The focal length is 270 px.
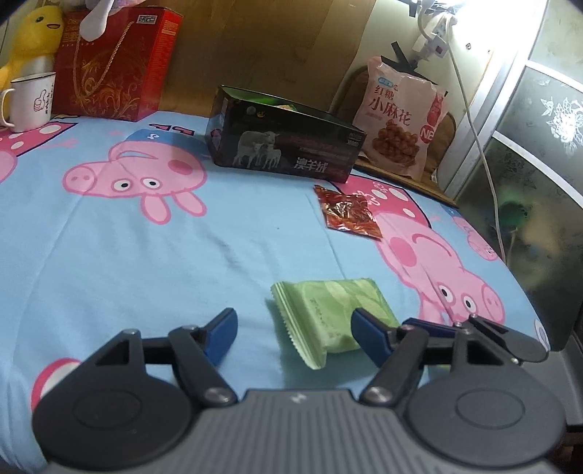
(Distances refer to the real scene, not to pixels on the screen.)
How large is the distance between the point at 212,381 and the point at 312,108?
0.447m

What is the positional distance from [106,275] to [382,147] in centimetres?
53.8

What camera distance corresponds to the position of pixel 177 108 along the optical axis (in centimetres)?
44.7

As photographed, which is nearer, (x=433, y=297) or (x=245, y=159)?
(x=433, y=297)

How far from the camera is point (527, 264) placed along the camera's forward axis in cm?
50.4

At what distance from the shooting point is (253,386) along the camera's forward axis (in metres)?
0.133

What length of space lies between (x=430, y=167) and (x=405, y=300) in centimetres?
60.7

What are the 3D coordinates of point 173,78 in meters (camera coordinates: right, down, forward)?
(-0.245, -0.336, 0.412)

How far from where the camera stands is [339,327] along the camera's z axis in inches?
6.30

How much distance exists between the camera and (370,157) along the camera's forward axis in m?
0.541

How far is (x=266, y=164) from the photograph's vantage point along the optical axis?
0.324 metres

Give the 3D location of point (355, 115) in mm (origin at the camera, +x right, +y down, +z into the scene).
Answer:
(121, -284, 513)

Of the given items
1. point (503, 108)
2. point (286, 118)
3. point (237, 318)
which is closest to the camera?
point (237, 318)

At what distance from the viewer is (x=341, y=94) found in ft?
1.721

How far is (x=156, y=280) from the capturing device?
15.7 centimetres

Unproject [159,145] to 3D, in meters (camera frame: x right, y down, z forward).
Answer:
(-0.177, -0.134, 0.295)

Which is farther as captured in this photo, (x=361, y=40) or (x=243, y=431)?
(x=361, y=40)

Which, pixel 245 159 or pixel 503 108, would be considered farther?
pixel 503 108

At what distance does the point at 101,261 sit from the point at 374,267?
0.763 ft

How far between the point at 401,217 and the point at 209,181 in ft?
0.883

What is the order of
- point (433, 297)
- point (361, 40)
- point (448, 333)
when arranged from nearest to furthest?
point (448, 333) < point (433, 297) < point (361, 40)

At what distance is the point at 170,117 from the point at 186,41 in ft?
0.543

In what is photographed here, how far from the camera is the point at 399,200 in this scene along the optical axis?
437 mm
